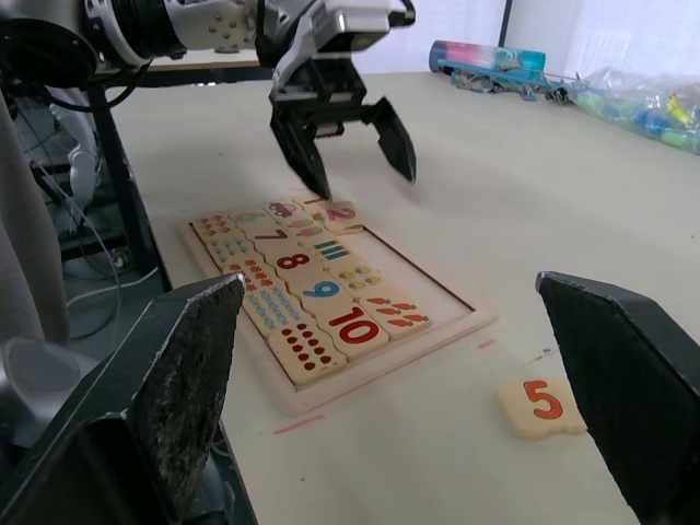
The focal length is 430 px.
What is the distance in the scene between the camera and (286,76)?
31.6cm

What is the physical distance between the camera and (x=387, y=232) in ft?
1.052

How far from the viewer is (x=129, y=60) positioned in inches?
13.76

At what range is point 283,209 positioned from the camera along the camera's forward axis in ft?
1.117

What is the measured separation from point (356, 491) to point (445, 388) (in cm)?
6.4

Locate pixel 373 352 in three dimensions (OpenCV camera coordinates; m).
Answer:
(0.012, 0.045, 0.212)

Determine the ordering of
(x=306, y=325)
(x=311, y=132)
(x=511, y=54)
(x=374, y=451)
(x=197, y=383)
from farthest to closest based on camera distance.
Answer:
(x=511, y=54)
(x=311, y=132)
(x=306, y=325)
(x=374, y=451)
(x=197, y=383)

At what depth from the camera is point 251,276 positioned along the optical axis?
261mm

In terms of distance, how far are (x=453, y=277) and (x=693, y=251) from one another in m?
0.193

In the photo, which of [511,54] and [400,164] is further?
[511,54]

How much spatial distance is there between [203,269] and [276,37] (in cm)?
18.9

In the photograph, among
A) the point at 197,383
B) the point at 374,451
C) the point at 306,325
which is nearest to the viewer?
the point at 197,383

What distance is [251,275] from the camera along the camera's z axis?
0.262m

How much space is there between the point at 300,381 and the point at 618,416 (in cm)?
14.3

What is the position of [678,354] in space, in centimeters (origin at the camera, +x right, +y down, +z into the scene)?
(4.9, 1.4, 6.2)

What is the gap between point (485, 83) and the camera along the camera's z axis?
2.586 feet

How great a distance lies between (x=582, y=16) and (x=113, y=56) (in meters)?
0.951

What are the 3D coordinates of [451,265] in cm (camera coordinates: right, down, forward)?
(6.8, 0.3, 28.6)

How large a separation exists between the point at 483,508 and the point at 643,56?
38.67 inches

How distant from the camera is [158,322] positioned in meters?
0.068

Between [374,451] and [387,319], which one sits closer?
[374,451]

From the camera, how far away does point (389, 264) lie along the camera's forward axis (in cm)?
28.3

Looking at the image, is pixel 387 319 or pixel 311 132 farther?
pixel 311 132
